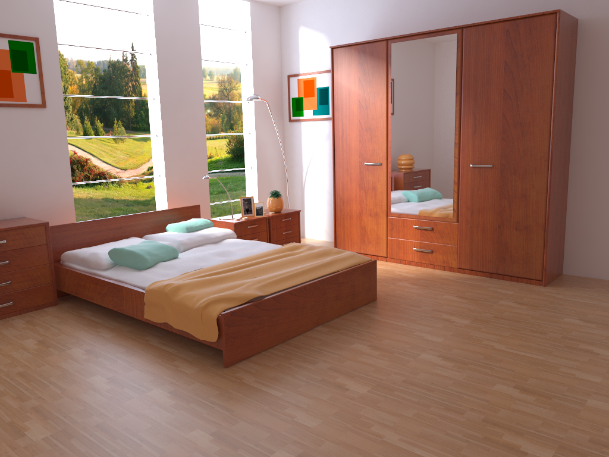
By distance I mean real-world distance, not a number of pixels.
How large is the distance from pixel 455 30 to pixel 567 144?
124cm

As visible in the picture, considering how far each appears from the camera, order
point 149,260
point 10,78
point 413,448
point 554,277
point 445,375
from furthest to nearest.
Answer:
1. point 554,277
2. point 10,78
3. point 149,260
4. point 445,375
5. point 413,448

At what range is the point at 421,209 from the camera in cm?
458

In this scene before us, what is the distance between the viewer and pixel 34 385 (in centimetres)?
261

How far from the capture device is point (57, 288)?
155 inches

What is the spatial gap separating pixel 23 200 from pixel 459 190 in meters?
3.43

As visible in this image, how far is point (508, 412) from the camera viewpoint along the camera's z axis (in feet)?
7.36

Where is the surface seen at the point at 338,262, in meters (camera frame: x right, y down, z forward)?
(0.23, 0.23, 3.60)

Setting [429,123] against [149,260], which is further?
[429,123]

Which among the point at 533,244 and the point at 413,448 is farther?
the point at 533,244

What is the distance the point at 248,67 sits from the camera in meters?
5.69

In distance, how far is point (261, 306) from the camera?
114 inches

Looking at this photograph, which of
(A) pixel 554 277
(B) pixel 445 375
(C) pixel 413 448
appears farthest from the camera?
(A) pixel 554 277

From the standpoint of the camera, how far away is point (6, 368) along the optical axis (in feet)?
9.24

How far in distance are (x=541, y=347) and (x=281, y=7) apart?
180 inches

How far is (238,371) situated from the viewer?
8.87 feet

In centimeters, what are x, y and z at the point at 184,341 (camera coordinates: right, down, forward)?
(-71, 67, 311)

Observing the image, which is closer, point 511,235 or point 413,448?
point 413,448

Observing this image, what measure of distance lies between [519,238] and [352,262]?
1.41 meters

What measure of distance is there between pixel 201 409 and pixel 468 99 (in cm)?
312

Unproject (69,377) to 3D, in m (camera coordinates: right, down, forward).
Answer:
(-1.19, 0.76, 2.68)

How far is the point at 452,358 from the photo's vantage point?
279 cm

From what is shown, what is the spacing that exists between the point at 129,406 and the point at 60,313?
5.28 ft
